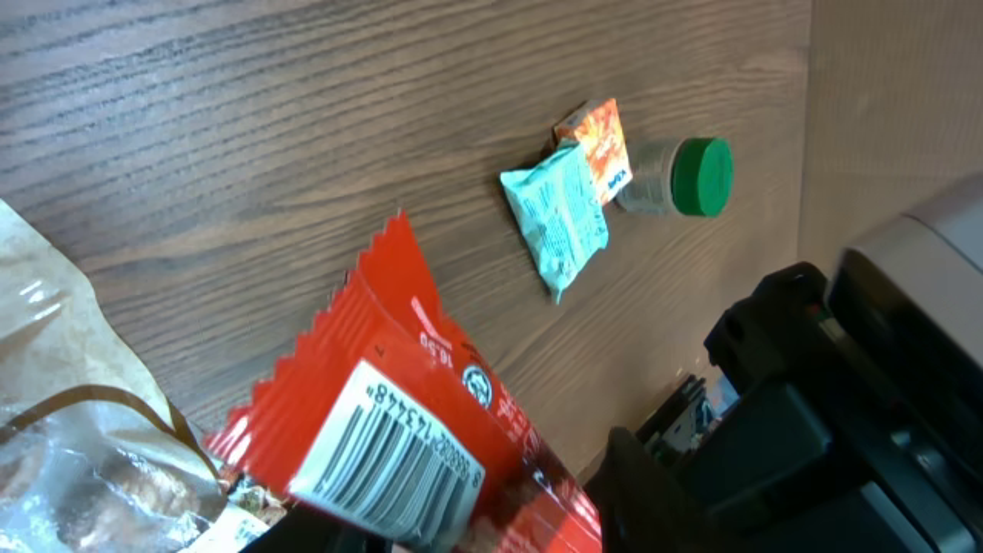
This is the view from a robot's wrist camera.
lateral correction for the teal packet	Right: 4.1 cm.
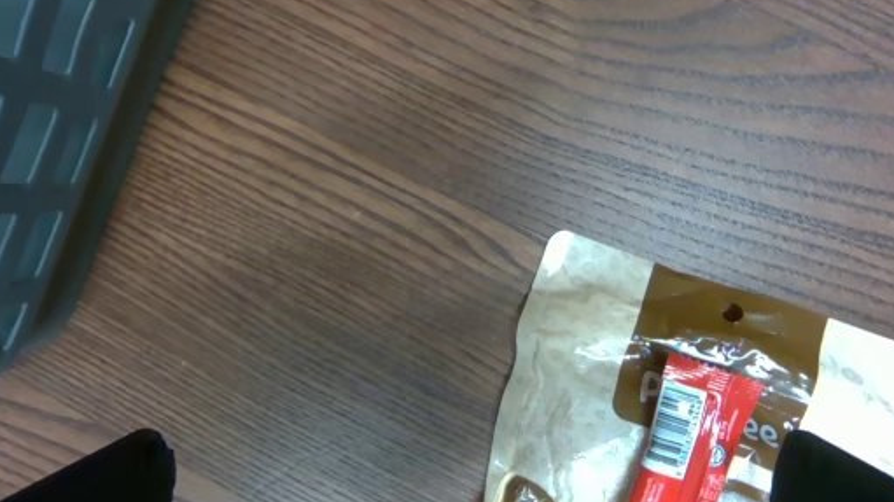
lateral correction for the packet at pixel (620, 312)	Right: 6.6 cm.
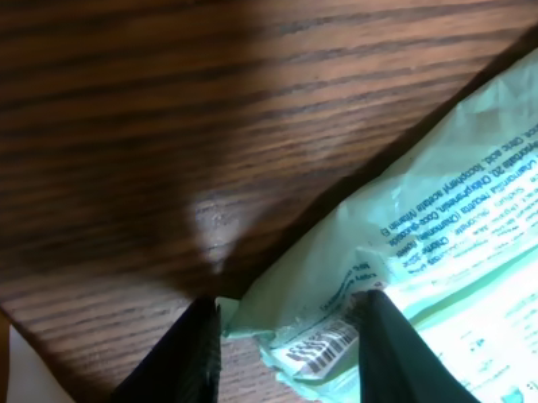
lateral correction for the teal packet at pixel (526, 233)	Right: 4.9 cm.
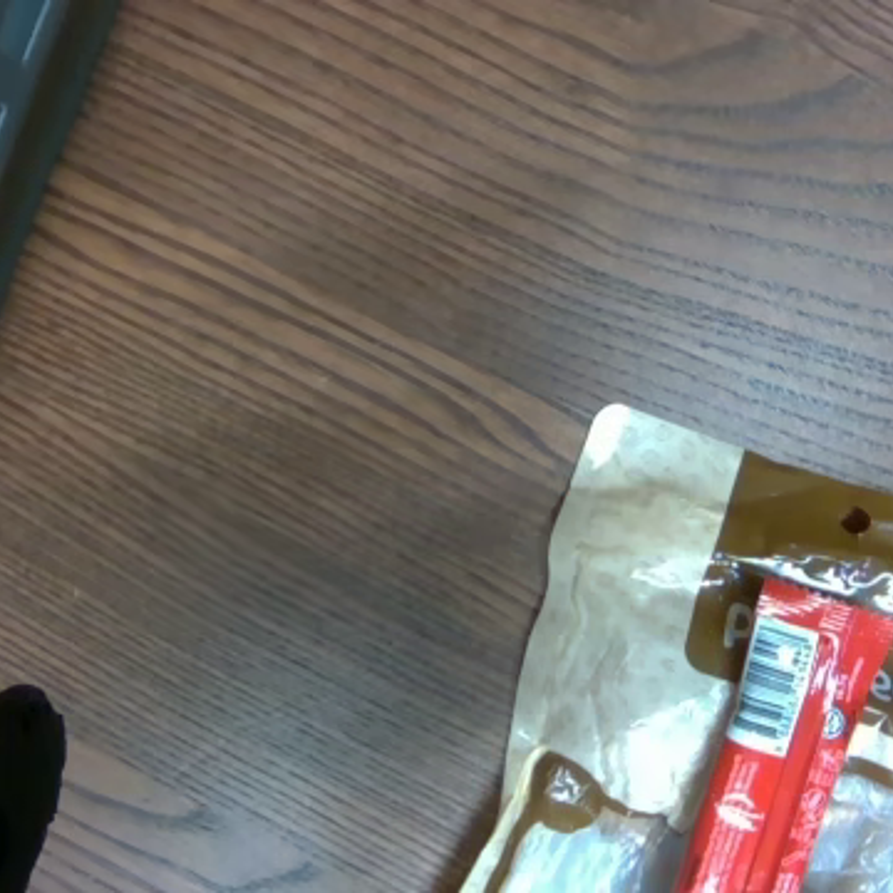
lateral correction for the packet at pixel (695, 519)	Right: 6.6 cm.
